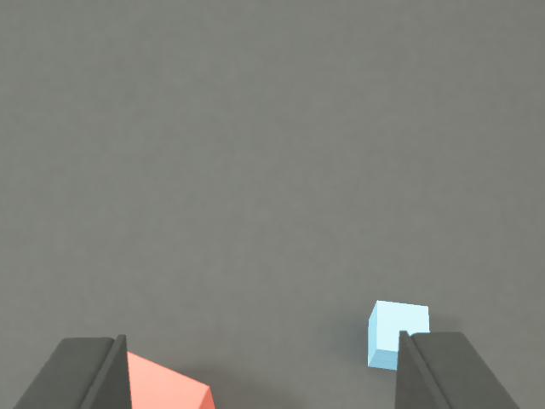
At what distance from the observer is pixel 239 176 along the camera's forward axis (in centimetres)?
31.2

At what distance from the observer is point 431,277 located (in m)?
0.276

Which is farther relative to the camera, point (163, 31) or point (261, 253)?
point (163, 31)

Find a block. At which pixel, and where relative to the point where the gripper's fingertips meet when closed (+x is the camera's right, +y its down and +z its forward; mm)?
(389, 328), offset (54, 12, 104)

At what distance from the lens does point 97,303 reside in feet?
0.863

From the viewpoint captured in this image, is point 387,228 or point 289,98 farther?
point 289,98

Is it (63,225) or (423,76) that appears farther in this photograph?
(423,76)

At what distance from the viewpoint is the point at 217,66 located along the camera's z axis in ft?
1.205

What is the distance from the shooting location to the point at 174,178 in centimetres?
31.0

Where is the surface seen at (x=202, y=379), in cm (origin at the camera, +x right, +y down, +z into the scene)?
(-3.2, 8.0, 24.3)

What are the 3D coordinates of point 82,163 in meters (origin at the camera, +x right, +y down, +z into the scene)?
(-0.114, -0.025, 0.315)

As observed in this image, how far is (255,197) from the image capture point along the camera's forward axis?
303 millimetres

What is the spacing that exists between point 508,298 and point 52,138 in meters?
0.276

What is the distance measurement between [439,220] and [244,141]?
0.124 meters

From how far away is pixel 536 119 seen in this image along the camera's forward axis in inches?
13.53

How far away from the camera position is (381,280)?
0.274 meters

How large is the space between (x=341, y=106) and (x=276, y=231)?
0.106 metres
